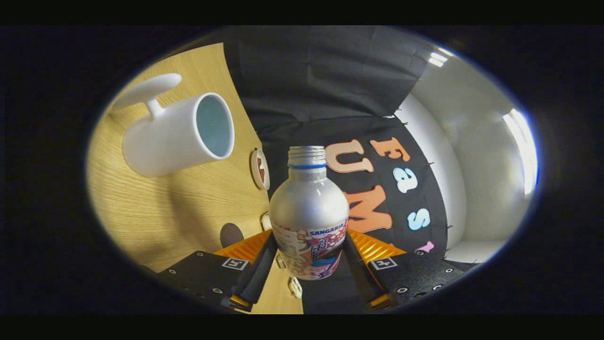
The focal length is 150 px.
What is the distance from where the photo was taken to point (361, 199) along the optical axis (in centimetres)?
86.1

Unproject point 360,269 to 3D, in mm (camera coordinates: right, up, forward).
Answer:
(35, -68, 77)

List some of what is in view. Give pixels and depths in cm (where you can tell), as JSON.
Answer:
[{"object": "silver bottle", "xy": [309, 207], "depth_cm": 9.9}, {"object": "white wall", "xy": [476, 179]}, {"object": "small round coaster", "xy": [259, 168]}, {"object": "white cup", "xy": [177, 136]}, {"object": "wooden table", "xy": [155, 212]}]

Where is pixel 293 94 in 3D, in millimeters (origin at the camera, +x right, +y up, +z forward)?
(-72, 522, 745)

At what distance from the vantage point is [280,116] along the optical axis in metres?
0.897

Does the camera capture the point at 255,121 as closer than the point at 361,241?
No

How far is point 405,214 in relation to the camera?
81.5cm

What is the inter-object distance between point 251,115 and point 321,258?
3.112 ft

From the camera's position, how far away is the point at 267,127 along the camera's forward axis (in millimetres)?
966

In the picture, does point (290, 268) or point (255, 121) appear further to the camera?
point (255, 121)

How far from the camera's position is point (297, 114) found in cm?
90.8

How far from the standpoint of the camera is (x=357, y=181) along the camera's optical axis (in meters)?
0.910

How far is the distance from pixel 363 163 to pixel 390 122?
1.614 ft

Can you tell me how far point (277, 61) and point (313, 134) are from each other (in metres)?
0.594

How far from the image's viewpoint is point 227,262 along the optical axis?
2.72 inches

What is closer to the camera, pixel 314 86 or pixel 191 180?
pixel 191 180

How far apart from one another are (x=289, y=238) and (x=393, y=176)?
38.80 inches

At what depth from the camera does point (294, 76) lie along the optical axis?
624mm
